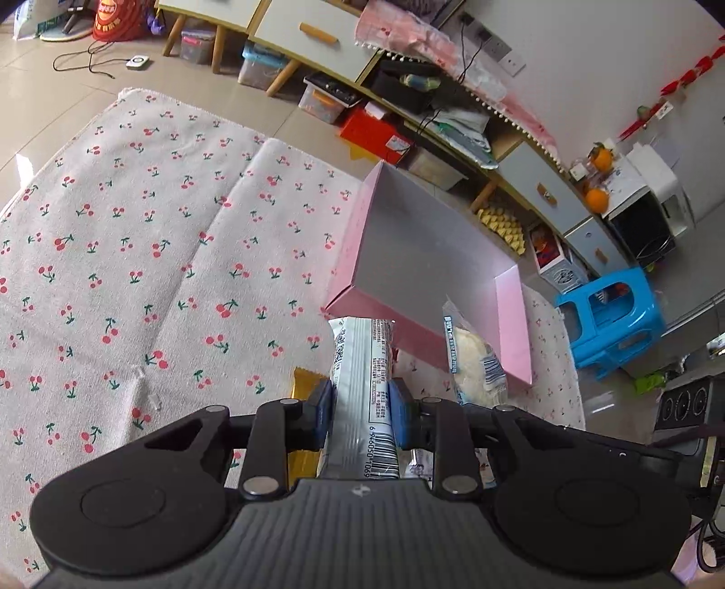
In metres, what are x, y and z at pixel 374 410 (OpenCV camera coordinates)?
(0.006, 0.040, 0.129)

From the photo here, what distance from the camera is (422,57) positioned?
767 millimetres

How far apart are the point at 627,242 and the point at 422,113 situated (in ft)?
3.46

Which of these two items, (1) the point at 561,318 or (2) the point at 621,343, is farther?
(2) the point at 621,343

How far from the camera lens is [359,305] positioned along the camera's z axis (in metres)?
0.27

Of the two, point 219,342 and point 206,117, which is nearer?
point 219,342

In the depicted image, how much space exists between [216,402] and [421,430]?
6.26 inches

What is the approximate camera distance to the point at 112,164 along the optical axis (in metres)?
0.23

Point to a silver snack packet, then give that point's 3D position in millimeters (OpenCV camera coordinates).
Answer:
(362,358), at (1, 22, 146)

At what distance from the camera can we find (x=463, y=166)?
3.502 feet

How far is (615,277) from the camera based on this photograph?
1.16m

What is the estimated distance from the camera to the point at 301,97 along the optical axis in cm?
99.5

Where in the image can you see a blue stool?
(606,326)

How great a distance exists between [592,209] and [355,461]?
1.42 m

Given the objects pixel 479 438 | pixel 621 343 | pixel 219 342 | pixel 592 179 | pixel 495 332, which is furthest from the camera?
pixel 621 343

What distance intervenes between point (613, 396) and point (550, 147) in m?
1.40

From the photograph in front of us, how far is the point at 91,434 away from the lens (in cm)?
15.0

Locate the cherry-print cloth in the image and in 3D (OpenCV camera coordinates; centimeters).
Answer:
(135, 271), at (-16.7, -2.7, 21.2)

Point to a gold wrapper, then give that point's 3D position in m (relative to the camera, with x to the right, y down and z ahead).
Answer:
[304, 380], at (-0.040, 0.052, 0.237)

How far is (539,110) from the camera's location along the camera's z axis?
104.1 cm

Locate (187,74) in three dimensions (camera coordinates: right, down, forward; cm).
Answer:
(-55.8, -76.0, 79.6)
